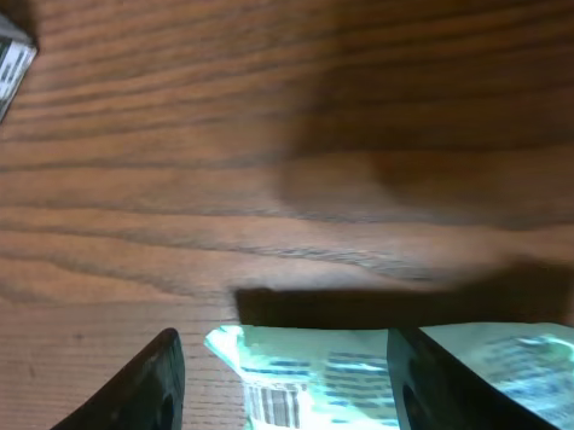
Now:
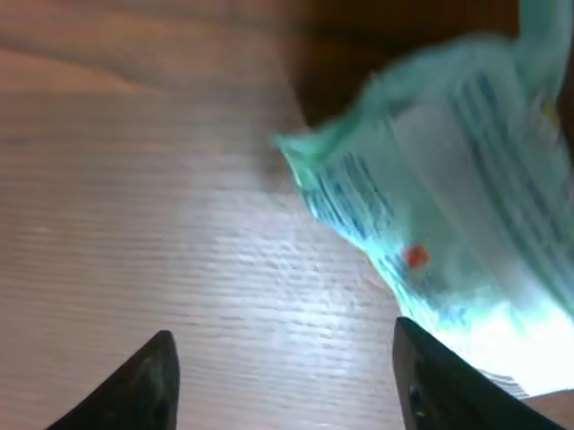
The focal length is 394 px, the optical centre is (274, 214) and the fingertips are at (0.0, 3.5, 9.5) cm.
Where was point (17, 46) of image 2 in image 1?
[87, 269]
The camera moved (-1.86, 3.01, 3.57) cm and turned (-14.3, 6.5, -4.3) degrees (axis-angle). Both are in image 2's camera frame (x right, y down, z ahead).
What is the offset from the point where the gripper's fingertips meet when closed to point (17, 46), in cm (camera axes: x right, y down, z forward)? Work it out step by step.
Same point in image 1: (87, 269)
Lens distortion: small
Without the rotation = (87, 269) rotated by (14.3, -6.5, 4.3) degrees = (28, 154)
Parallax in y = 154 - 46 = 108 px
Pixels from centre = 154 - 214 = -60 px
Depth = (focal length * move down - pixels from centre * move ahead) / parallax = (394 * 3.01 - (-60) * 3.57) / 108 = (1185.94 - (-214.2)) / 108 = 1400.14 / 108 = 13.0 cm
Right of the camera = (x - centre x) * depth / focal length = (17 - 274) * 13.0 / 394 = -8.5 cm
Down from the camera = (y - centre y) * depth / focal length = (46 - 214) * 13.0 / 394 = -5.5 cm
From the fingertips = (right, down, depth) - fingertips = (-8.5, -5.5, 13.0) - (0.0, 3.5, 9.5) = (-8.5, -9.0, 3.5) cm
Between the fingers? no
